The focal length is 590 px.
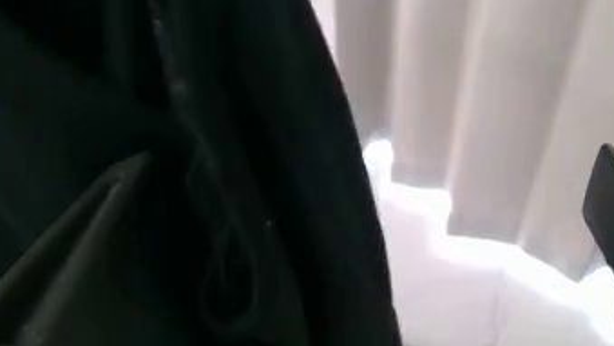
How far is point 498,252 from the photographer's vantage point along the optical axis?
126.6 centimetres

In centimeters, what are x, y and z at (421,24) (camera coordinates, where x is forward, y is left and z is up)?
(110.1, -21.7, 28.0)

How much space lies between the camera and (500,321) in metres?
1.193

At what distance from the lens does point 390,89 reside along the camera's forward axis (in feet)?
4.140

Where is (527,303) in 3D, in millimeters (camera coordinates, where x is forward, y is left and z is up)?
(1210, -467, -275)

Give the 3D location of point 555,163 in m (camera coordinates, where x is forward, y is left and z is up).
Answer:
(1.052, -0.455, 0.017)

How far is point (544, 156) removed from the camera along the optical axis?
106.1cm

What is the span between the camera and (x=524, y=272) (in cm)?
124.0

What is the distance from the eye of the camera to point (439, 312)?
4.020 ft

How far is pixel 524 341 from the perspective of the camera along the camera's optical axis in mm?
1162

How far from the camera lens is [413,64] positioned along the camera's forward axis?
3.813 feet

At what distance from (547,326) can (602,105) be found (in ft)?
1.613

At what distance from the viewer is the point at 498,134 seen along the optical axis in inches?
43.37
